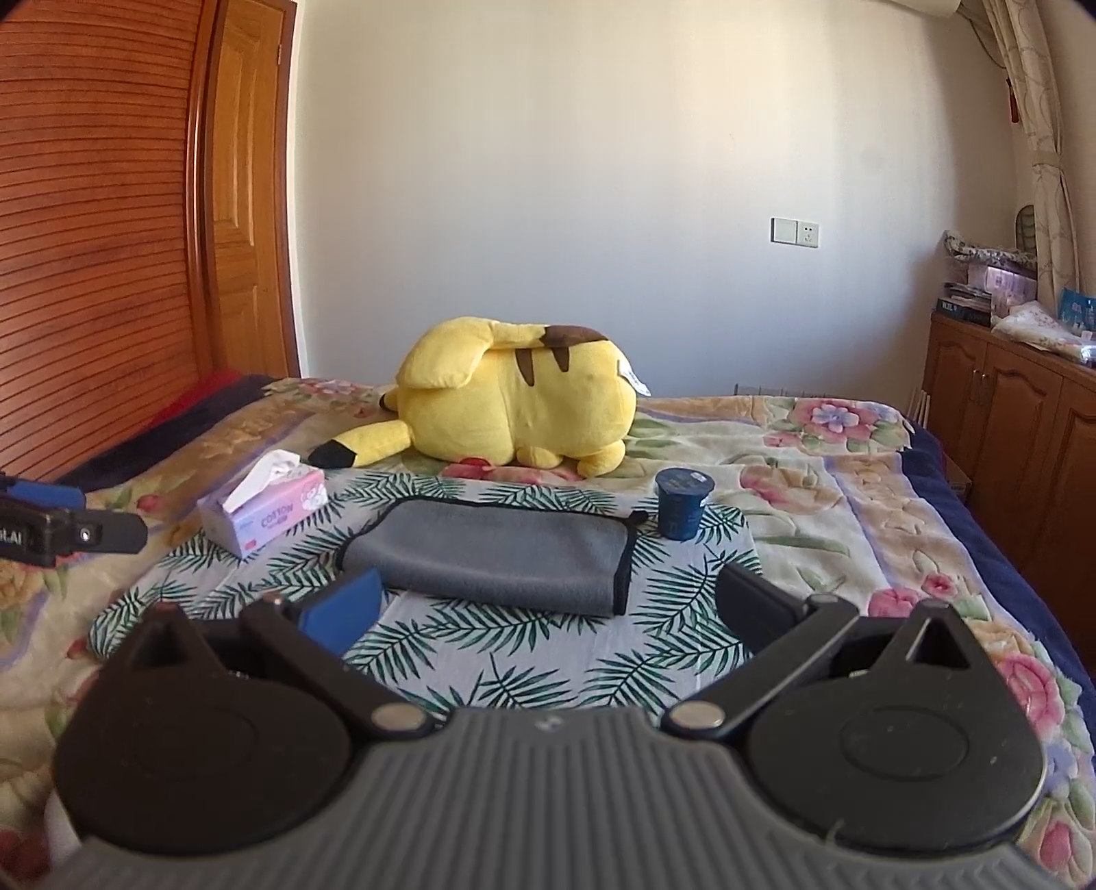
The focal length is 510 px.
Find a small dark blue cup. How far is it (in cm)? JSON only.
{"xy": [683, 489], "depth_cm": 54.8}
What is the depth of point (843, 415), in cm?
90.8
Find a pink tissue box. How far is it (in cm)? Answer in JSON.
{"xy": [241, 530], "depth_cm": 48.9}
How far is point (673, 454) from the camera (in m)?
0.833
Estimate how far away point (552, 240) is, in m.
1.634
